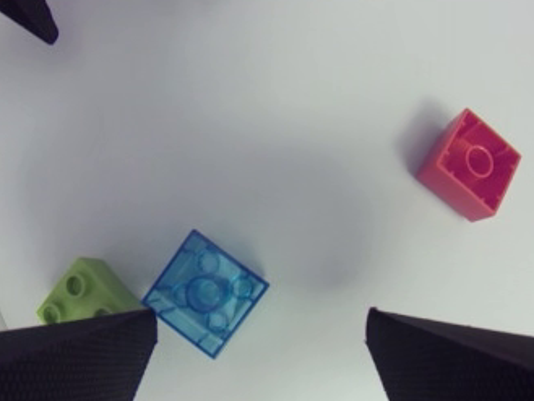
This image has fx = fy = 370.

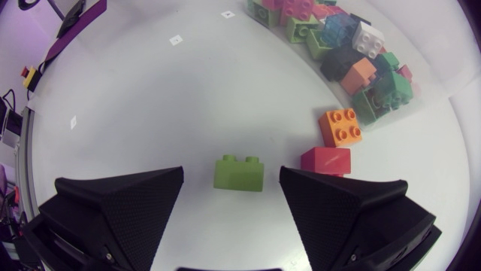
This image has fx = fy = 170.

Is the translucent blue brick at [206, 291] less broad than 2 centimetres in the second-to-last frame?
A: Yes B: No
B
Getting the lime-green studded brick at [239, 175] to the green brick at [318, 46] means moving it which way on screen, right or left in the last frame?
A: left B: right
B
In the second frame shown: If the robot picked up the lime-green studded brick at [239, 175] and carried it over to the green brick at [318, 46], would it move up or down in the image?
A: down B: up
B
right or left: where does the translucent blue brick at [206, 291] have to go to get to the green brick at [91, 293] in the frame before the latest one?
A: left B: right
A
